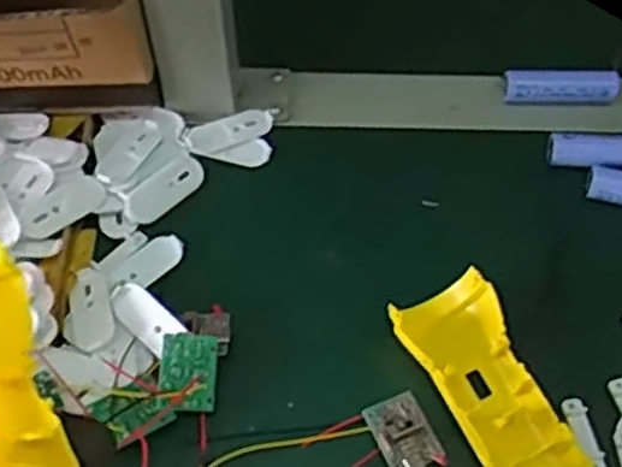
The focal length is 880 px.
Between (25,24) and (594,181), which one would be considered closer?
(25,24)

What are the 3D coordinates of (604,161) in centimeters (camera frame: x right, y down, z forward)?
(15.8, -3.9, 47.0)

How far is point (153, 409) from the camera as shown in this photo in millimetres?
405

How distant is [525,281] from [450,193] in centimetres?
6.4

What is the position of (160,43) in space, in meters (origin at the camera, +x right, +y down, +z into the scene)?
(-0.077, -0.097, 0.455)

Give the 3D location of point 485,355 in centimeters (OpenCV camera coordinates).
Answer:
(8.3, 5.8, 41.9)

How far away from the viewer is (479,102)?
0.506 metres

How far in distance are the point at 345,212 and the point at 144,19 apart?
0.142 metres

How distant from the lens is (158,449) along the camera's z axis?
40.2 cm

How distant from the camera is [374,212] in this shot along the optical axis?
18.70 inches

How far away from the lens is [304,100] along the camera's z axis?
0.507 meters

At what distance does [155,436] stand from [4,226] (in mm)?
130

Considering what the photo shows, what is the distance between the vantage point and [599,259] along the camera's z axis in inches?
17.86

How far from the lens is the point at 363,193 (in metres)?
0.479

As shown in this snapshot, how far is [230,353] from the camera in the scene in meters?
0.434

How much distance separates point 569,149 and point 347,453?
0.668ft

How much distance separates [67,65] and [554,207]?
0.864ft

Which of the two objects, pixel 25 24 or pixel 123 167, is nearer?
pixel 25 24

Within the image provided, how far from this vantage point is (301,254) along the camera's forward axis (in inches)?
18.27

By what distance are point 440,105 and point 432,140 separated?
0.081ft

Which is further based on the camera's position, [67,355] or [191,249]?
[191,249]
